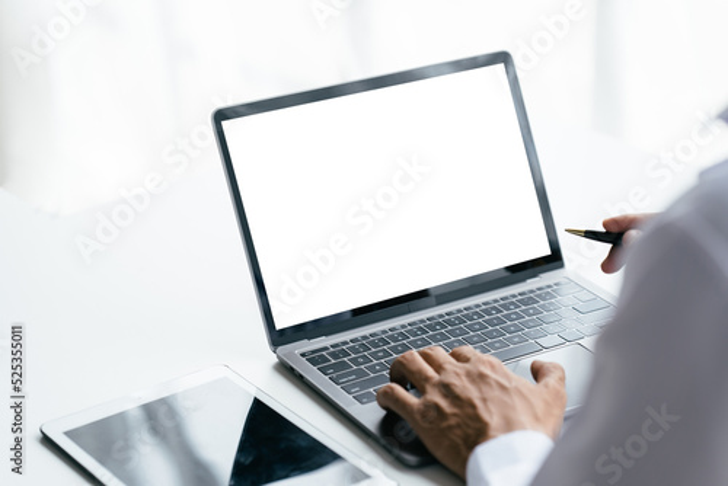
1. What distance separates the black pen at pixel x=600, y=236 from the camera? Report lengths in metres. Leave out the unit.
1.313
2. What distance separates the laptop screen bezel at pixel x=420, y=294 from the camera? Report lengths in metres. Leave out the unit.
1.299
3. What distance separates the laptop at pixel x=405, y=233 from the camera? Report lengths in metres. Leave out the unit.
1.314
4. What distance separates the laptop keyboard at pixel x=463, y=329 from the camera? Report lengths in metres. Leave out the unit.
1.260
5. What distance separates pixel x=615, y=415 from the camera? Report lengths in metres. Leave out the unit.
0.885
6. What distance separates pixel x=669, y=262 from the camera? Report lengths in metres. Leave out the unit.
0.852
